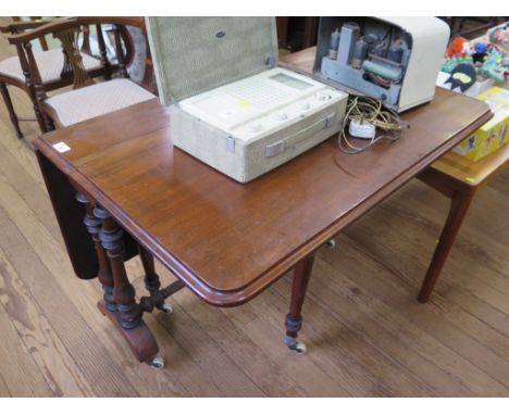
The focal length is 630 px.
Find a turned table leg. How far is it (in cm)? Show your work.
Location: (125, 293)
Opposite edges: (99, 206), (145, 361)
Span in the image = sqrt((145 - 99)**2 + (361 - 206)**2) = 162 px
True span ~ 46.2 cm
Depth = focal length * true span / span in the image = 630 * 46.2 / 162 = 179.7 cm
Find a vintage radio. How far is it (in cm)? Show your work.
Location: (238, 93)
Opposite edges: (147, 26), (312, 146)
Span in the image = sqrt((312 - 147)**2 + (146 - 26)**2) = 204 px
True span ~ 47.5 cm
Depth = focal length * true span / span in the image = 630 * 47.5 / 204 = 146.7 cm
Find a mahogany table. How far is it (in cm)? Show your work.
Location: (218, 206)
Opposite edges: (61, 229), (488, 118)
Span in the image = sqrt((488 - 61)**2 + (229 - 118)**2) = 441 px
True span ~ 99.2 cm
Depth = focal length * true span / span in the image = 630 * 99.2 / 441 = 141.7 cm
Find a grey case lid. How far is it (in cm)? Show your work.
Location: (208, 52)
Opposite edges: (153, 62), (276, 40)
Span in the image = sqrt((276 - 153)**2 + (62 - 40)**2) = 125 px
True span ~ 29.5 cm
Depth = focal length * true span / span in the image = 630 * 29.5 / 125 = 148.7 cm
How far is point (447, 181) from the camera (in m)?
1.791
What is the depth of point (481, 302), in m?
2.113
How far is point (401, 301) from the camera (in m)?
2.115
